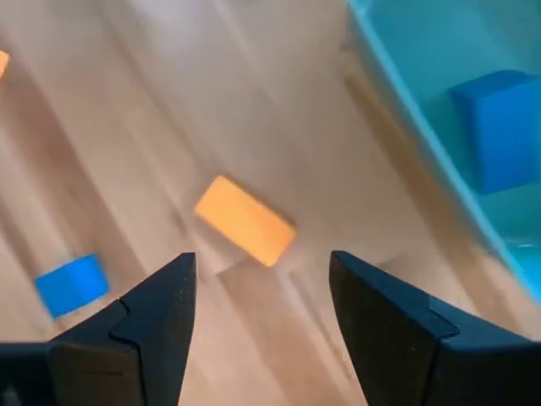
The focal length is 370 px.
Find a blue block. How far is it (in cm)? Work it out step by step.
Pixel: (502, 128)
Edges: (491, 74), (523, 184)
Size in the image = sqrt((523 - 491)**2 + (184 - 74)**2) = 115 px
Physical size ~ 6.6 cm
Depth = focal length * physical size / size in the image = 370 * 6.6 / 115 = 21.2 cm
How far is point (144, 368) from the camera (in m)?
0.064
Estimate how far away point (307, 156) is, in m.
0.236
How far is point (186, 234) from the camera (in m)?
0.254
